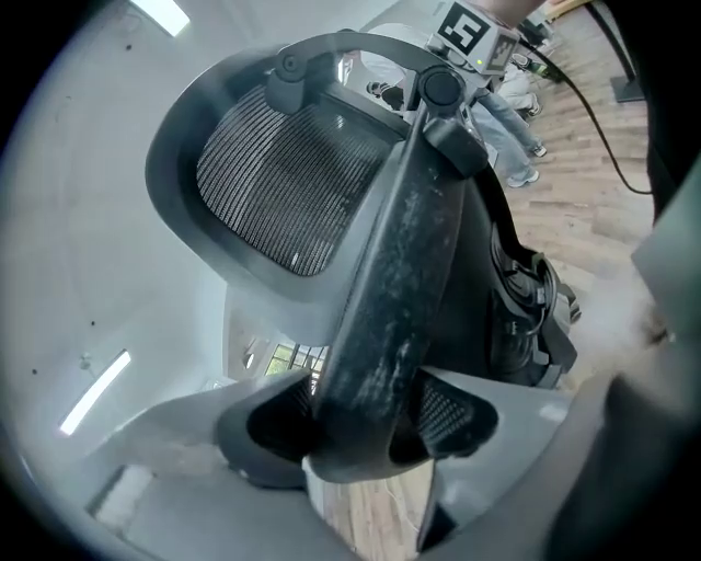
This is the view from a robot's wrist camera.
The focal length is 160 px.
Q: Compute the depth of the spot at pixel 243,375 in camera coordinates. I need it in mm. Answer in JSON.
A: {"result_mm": 4289}
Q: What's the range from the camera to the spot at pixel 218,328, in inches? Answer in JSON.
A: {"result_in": 82.3}
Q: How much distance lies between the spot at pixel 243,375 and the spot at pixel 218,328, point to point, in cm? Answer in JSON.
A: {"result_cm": 343.6}
